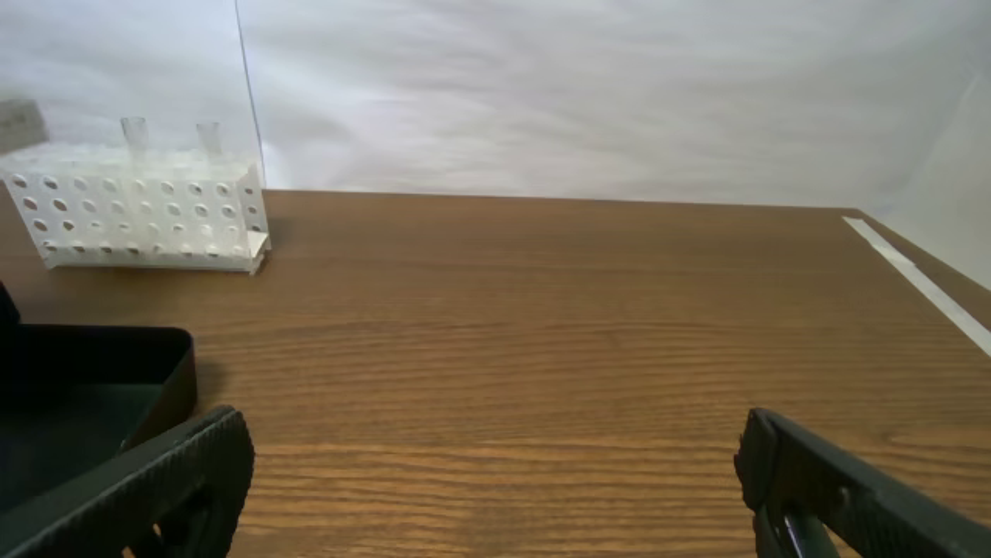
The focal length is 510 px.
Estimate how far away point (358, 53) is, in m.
0.535
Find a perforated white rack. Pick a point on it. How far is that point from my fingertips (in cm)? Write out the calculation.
Where the fingertips would meet: at (494, 440), depth ≈ 9.9 cm
Perforated white rack: at (163, 210), depth ≈ 42.1 cm
Forward = object depth − fingertip depth = 42.1 − 9.9 = 32.2 cm
Right of the fingertips ≈ -27.6 cm
Down from the fingertips ≈ -9.2 cm
Total distance = √(forward² + right² + down²) = √(32.2² + (-27.6)² + (-9.2)²) = 43.4 cm
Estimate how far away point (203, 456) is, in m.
0.085
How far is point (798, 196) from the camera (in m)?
0.668
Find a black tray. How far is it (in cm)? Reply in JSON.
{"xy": [98, 382], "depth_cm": 32.8}
